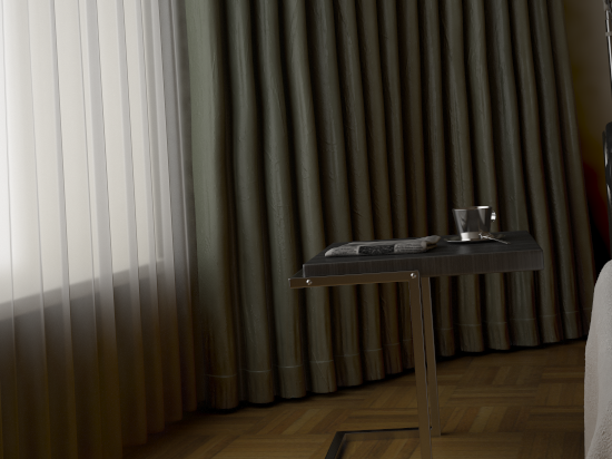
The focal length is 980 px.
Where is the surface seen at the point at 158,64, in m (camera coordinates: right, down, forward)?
(-0.42, -0.48, 2.84)

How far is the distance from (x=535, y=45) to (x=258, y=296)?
144 cm

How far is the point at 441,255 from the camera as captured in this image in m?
2.11

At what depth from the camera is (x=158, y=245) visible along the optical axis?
2.87m

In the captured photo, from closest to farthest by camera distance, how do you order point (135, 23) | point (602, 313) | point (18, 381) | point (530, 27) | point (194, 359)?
1. point (602, 313)
2. point (18, 381)
3. point (135, 23)
4. point (194, 359)
5. point (530, 27)

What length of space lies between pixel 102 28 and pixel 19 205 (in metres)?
0.61

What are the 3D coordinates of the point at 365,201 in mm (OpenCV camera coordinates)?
(195, -93, 3241)

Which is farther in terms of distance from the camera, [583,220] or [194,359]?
[583,220]

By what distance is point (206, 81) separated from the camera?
3012mm

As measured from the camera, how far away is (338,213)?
3187 mm

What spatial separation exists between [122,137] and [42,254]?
44cm

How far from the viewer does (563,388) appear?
3016 mm

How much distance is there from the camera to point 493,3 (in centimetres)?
353

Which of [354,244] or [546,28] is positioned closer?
[354,244]

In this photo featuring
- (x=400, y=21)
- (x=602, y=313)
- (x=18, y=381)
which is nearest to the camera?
(x=602, y=313)

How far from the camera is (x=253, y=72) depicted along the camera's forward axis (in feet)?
10.0

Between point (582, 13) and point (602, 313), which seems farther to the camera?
point (582, 13)

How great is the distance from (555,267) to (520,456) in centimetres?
133

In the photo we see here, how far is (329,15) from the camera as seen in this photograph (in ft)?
10.3

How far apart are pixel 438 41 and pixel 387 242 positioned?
4.43ft

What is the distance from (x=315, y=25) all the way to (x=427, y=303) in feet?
3.46

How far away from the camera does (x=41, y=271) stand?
2275 mm

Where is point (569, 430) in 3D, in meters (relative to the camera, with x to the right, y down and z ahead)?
(0.68, 0.52, 2.58)
